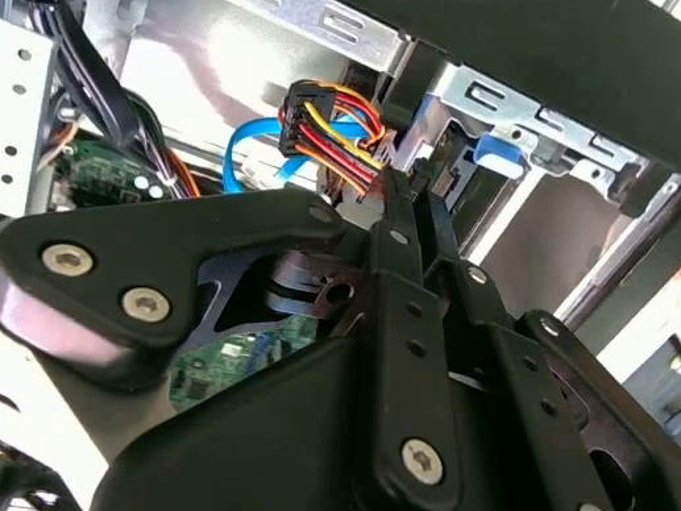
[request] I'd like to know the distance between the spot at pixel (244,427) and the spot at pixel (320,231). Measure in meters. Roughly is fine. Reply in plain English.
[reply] The real-world distance between the spot at pixel (244,427) and the spot at pixel (320,231) is approximately 0.05m.
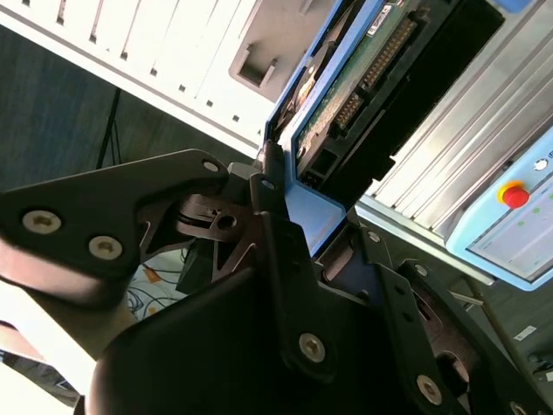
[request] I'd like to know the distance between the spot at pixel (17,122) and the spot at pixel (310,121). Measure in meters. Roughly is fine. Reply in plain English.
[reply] The real-world distance between the spot at pixel (17,122) and the spot at pixel (310,121) is approximately 1.59m.
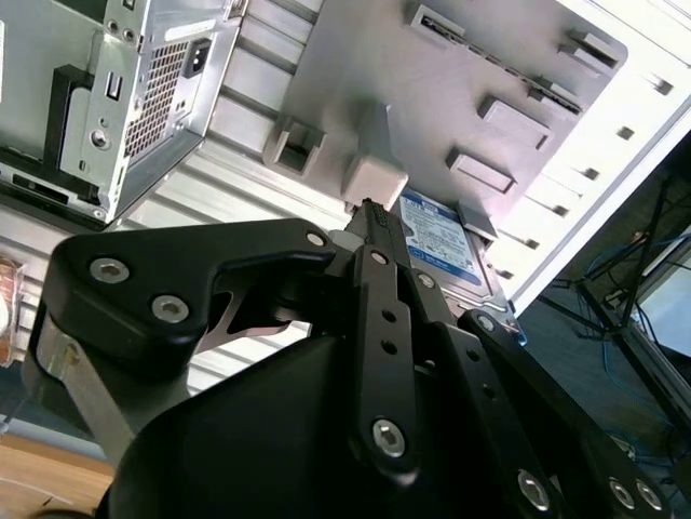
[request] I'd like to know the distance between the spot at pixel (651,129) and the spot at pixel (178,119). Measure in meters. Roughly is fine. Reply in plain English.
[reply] The real-world distance between the spot at pixel (651,129) and the spot at pixel (178,119) is approximately 0.37m.
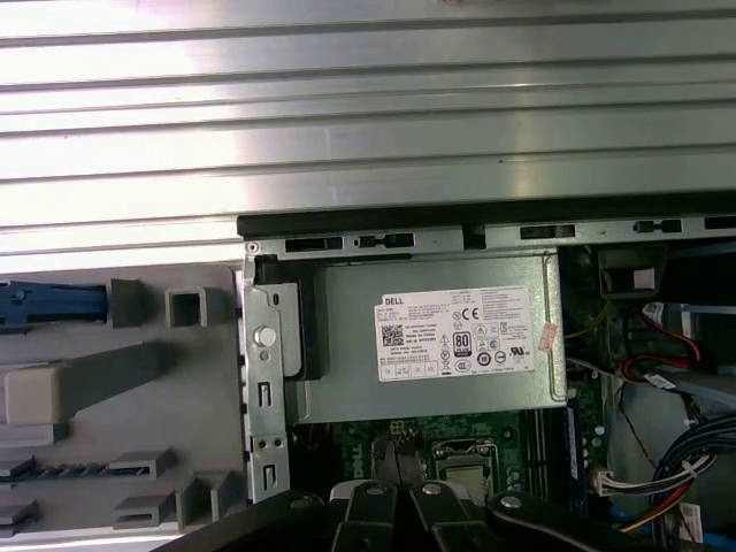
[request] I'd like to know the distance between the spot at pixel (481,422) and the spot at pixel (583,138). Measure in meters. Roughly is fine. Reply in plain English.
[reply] The real-world distance between the spot at pixel (481,422) and the spot at pixel (583,138) is approximately 0.25m.
